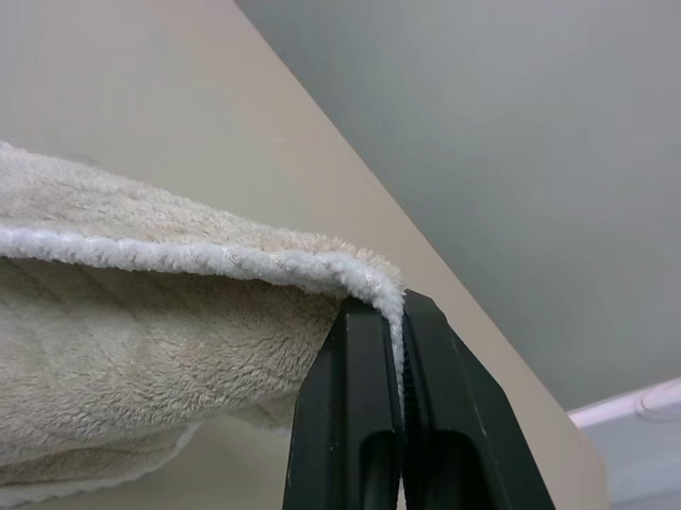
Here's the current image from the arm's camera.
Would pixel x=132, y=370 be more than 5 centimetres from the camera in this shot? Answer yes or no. Yes
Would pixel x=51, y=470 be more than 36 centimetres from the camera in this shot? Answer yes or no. No
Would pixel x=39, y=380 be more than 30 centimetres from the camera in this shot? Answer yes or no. No
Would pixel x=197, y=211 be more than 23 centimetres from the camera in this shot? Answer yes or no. No
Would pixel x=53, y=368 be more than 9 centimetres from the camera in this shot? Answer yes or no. Yes
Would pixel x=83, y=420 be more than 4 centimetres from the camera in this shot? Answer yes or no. Yes
